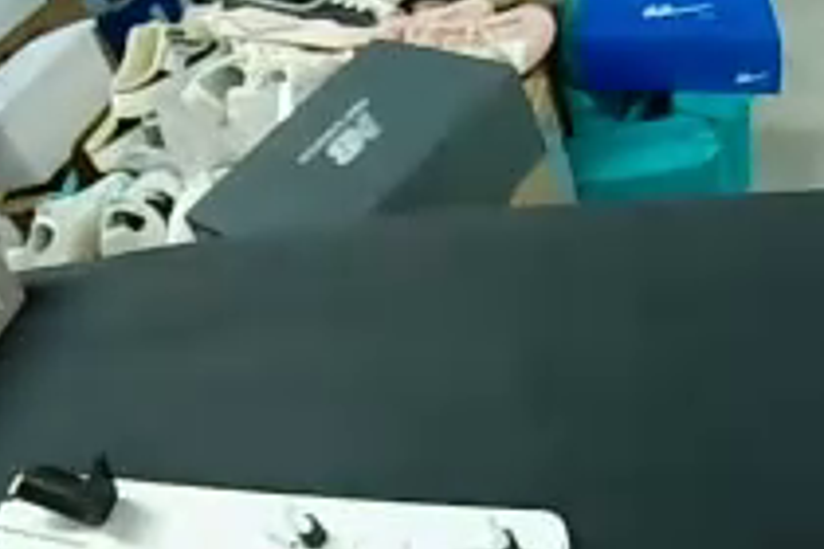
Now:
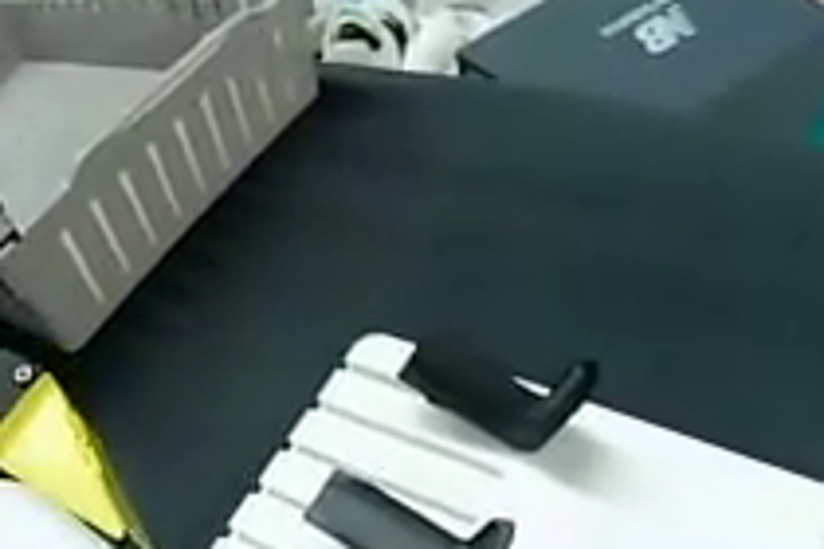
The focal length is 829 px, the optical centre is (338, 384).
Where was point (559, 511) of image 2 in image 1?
out of view
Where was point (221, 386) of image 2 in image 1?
out of view
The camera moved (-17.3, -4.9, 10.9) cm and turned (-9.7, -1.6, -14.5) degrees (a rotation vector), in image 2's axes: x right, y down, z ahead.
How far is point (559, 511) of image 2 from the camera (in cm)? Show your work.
Same point in image 1: out of view, so can't triangulate
Depth by eye ≈ 26.4 cm
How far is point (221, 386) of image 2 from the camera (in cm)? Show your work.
Same point in image 1: out of view, so can't triangulate
Depth by eye ≈ 34.6 cm
